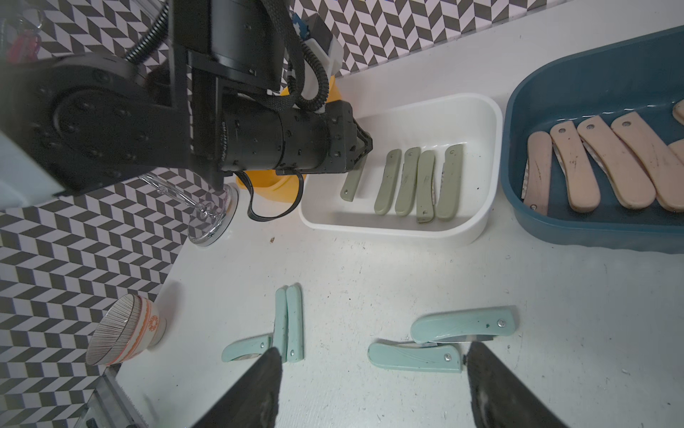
If the robot was trying to centre the blue box at 555,92, did its aim overshoot to the left?
[a] no
[b] yes
[b]
To get the blue box at 555,92 out of the picture by the shortest sideways route, do I slide it right or left?
[a] right
[b] left
[a]
